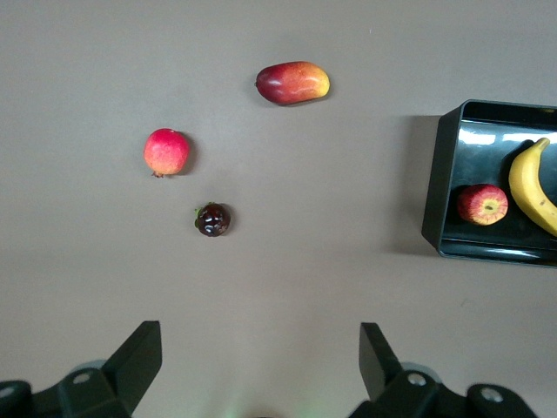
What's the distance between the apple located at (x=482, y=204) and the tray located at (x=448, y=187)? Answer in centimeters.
9.1 cm
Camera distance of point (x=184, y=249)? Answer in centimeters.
65.7 cm
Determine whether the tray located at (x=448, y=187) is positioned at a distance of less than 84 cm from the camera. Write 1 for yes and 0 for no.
1
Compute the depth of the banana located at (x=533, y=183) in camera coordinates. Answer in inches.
22.4 in
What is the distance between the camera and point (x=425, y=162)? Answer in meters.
0.609 m
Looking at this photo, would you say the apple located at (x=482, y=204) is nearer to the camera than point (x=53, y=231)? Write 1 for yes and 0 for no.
1
